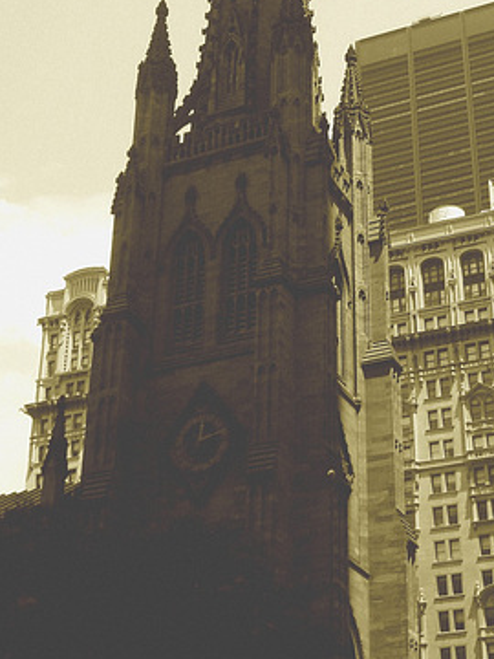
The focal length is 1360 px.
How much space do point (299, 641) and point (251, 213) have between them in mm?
18894

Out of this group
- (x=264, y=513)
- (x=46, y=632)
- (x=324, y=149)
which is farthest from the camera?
(x=324, y=149)

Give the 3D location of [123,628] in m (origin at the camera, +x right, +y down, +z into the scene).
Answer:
(-3.39, 8.21, 37.94)

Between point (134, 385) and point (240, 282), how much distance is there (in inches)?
232

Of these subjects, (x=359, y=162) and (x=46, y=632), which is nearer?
(x=46, y=632)

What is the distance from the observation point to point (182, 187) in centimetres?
5807

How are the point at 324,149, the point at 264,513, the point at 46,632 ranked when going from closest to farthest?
the point at 46,632 → the point at 264,513 → the point at 324,149

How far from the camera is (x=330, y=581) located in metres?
46.0

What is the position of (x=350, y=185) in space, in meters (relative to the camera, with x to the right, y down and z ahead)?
(4.57, -6.34, 59.64)

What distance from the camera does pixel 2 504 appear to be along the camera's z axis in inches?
2543

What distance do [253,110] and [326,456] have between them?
61.4 ft

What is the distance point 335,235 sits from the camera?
55.4 m

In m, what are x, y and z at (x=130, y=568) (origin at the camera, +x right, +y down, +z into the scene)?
(-3.39, 6.96, 40.22)

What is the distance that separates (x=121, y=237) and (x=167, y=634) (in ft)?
72.6

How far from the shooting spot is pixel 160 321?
5498cm

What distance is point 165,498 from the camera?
50401 mm

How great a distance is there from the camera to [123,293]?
54.5 meters

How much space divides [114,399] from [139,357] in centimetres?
269

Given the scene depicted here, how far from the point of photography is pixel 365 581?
49.9 metres

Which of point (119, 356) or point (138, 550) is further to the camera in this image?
point (119, 356)

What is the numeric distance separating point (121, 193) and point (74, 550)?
20.6 metres

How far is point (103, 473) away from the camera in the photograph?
5018 centimetres

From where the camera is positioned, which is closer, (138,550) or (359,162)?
(138,550)
